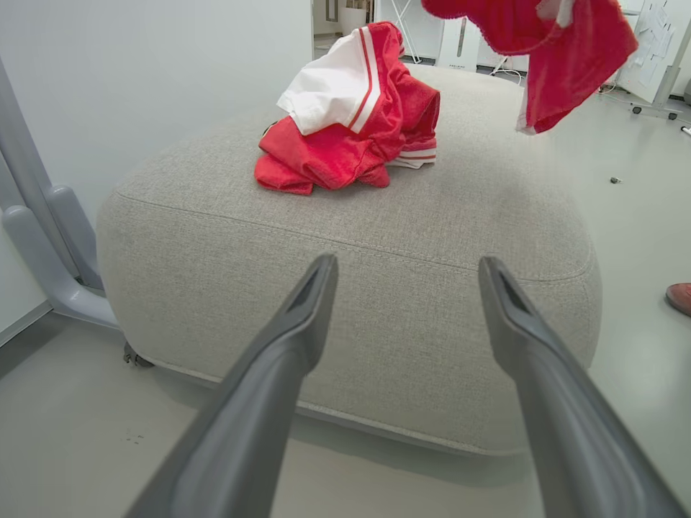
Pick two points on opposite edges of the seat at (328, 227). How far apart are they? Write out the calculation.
Actual size: about 49.6 cm
Edge pixels: (128, 176), (602, 298)
Apparent size = sqrt((602 - 128)^2 + (298 - 176)^2) = 489 px
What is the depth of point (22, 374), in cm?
50.8
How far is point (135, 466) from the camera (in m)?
0.428
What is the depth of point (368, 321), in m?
0.315
